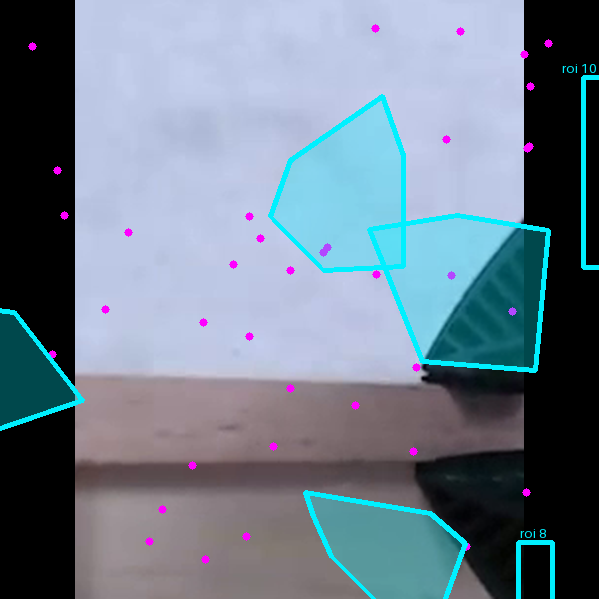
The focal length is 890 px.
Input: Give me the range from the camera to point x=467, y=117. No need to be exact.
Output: 0.14 meters.
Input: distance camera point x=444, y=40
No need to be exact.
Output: 0.14 meters.
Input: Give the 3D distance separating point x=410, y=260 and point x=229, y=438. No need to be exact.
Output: 0.04 meters.
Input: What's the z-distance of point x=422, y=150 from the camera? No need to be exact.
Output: 0.14 meters.
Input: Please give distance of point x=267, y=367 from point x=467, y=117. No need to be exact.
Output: 0.05 meters.
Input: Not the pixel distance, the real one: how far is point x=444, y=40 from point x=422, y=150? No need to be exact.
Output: 0.02 meters.
